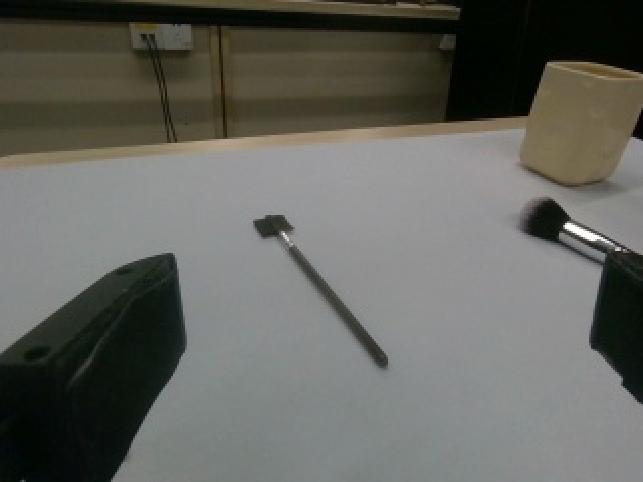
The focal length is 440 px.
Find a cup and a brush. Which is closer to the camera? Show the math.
Cup: pixel (589, 95), depth ≈ 40.3 cm
Brush: pixel (549, 223), depth ≈ 34.6 cm
Compare the depths: 34.6 < 40.3
Closer to the camera: brush
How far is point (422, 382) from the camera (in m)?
0.22
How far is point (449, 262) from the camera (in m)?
0.31
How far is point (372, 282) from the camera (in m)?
0.29
